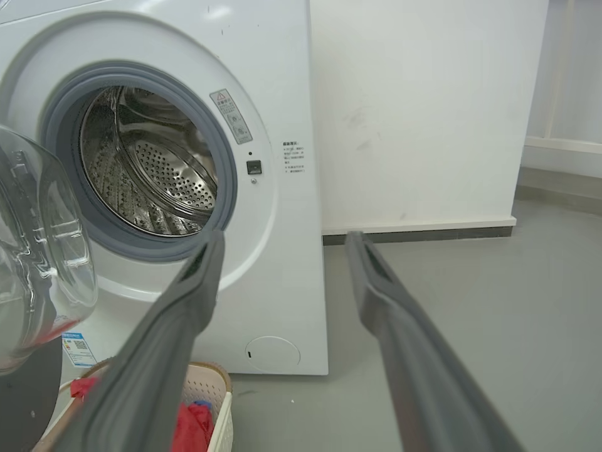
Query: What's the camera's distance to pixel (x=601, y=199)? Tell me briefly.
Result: About 122.7 centimetres from the camera.
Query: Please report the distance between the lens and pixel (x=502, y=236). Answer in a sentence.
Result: The camera is 114.8 centimetres from pixel (x=502, y=236).
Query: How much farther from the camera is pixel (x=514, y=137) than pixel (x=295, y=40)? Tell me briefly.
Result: Just about 60.6 centimetres.
